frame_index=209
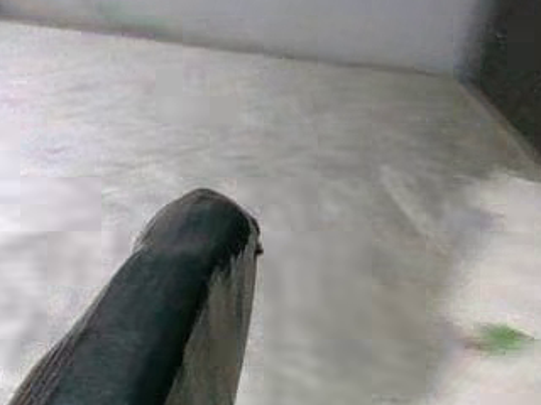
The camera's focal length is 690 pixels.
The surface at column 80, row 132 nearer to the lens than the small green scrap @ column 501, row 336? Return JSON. {"value": false}
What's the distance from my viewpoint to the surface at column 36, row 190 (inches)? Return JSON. {"value_in": 35.3}
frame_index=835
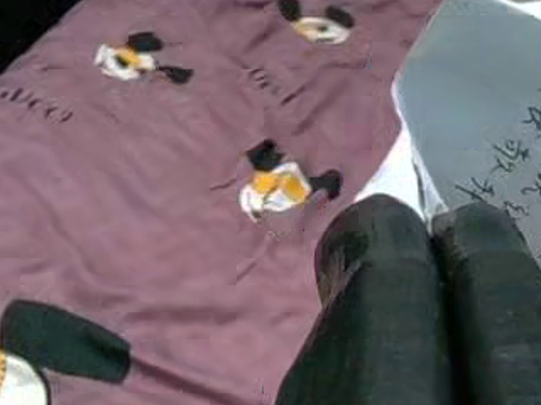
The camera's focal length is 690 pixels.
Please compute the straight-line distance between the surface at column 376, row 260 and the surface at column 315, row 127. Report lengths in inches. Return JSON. {"value_in": 29.8}
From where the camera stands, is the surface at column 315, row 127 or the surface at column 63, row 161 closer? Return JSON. {"value": "surface at column 63, row 161"}
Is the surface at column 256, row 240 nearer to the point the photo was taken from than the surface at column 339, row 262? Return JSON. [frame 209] {"value": true}
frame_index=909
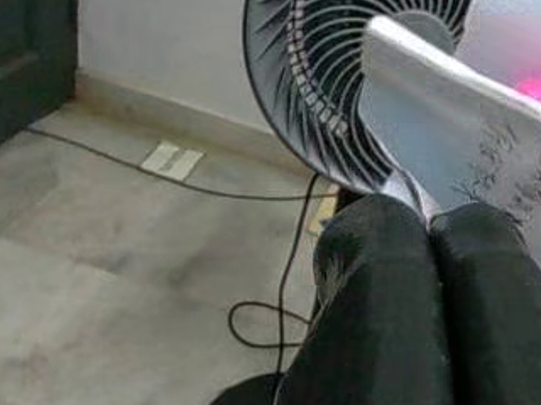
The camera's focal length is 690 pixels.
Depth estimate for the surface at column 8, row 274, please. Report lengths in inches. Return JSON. {"value_in": 44.9}
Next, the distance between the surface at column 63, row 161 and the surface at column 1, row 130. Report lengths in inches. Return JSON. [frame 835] {"value_in": 3.2}
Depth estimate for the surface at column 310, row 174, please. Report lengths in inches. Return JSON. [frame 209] {"value_in": 40.6}
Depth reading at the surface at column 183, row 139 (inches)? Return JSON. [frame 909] {"value_in": 58.4}
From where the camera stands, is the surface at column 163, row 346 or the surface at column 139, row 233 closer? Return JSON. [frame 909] {"value": "surface at column 163, row 346"}
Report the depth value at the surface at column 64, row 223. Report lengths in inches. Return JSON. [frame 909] {"value_in": 49.0}
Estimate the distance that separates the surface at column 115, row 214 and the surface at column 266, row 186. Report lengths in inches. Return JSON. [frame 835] {"value_in": 5.9}
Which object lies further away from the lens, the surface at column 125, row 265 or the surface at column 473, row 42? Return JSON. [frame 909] {"value": "surface at column 125, row 265"}
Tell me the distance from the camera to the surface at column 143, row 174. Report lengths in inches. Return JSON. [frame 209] {"value_in": 37.8}
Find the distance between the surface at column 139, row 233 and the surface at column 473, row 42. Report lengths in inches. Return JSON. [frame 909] {"value_in": 46.1}
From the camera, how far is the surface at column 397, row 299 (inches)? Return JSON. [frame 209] {"value_in": 31.2}
